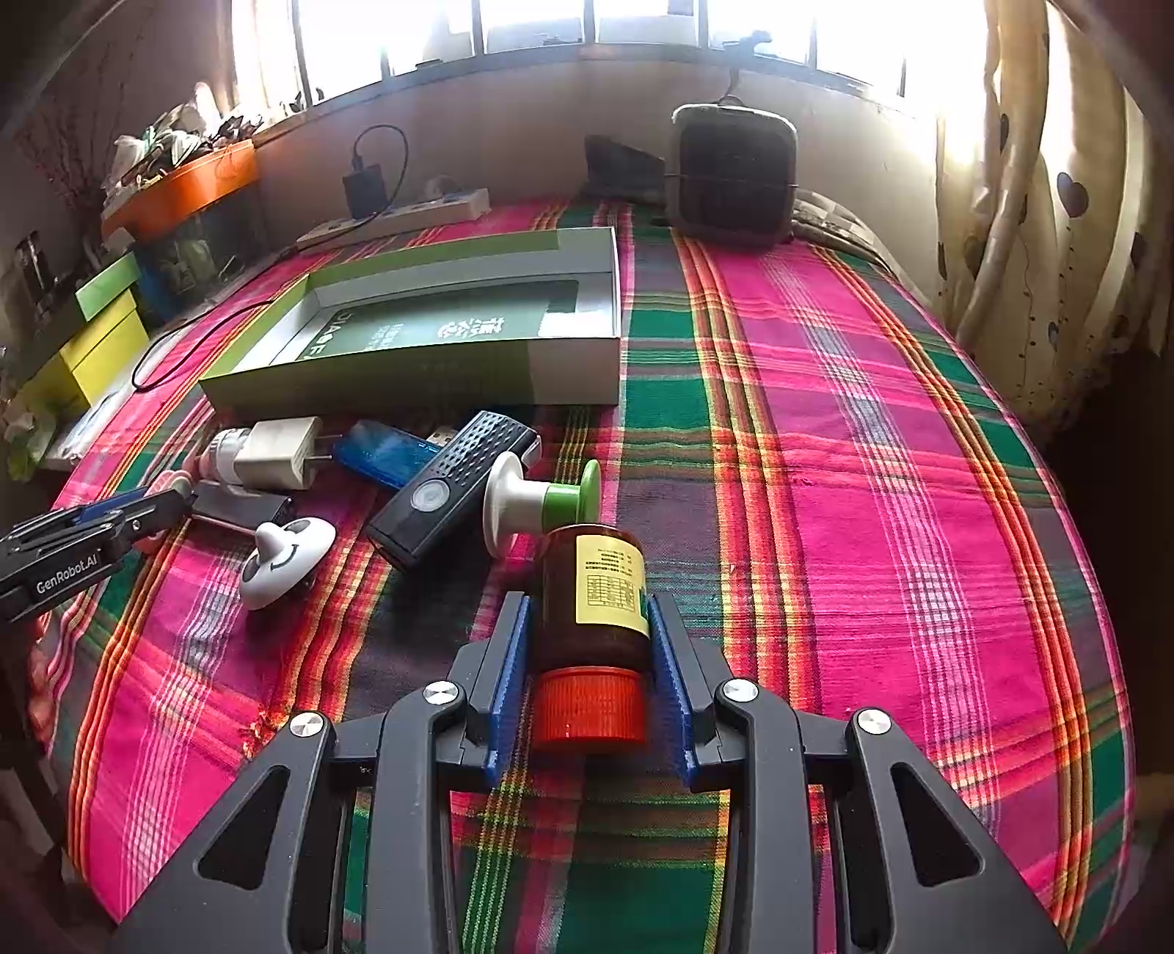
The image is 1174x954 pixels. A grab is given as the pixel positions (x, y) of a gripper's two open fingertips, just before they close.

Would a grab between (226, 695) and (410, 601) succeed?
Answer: No

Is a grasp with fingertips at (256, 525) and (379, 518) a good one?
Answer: No

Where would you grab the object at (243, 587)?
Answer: [[238, 569], [365, 572]]

